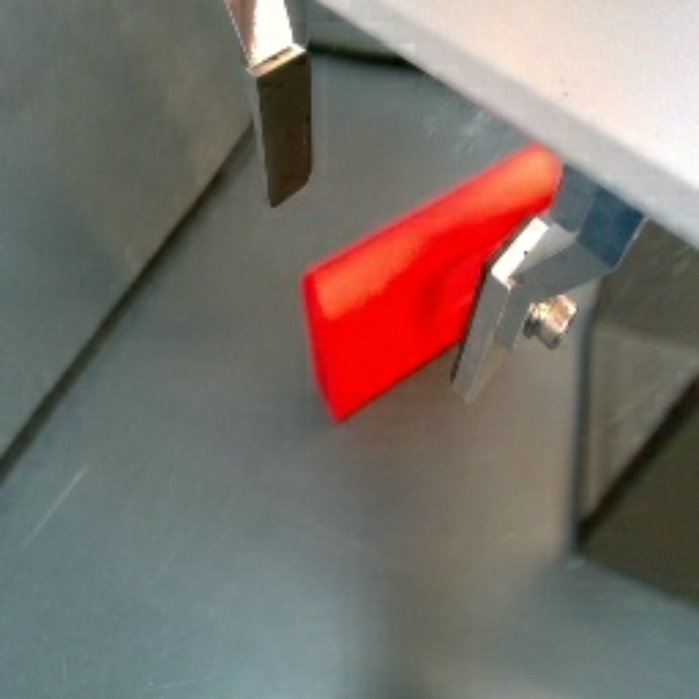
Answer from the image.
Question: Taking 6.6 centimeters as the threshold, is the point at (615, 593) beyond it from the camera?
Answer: Yes.

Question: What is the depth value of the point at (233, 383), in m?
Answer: 0.186 meters.

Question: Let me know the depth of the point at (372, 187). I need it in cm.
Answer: 24.5 centimeters.

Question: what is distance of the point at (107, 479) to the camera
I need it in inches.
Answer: 6.6 inches.

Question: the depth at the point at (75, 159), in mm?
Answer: 199 millimeters.

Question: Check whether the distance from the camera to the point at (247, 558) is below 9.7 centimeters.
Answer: No.

